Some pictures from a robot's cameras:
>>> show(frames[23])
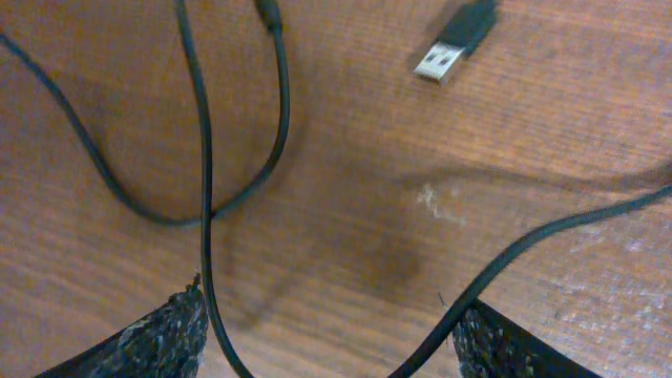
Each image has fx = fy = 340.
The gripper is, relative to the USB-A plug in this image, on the left.
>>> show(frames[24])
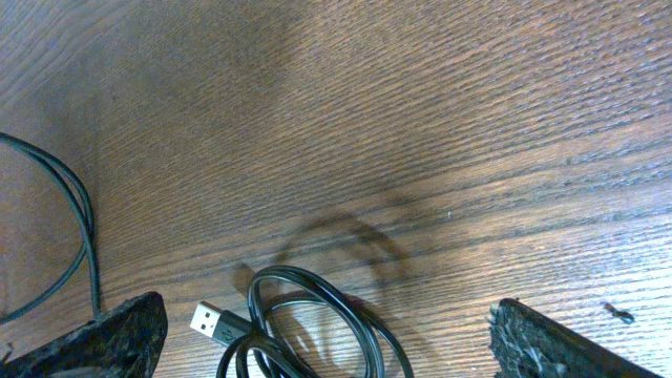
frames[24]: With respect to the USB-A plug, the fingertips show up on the right side of the frame.
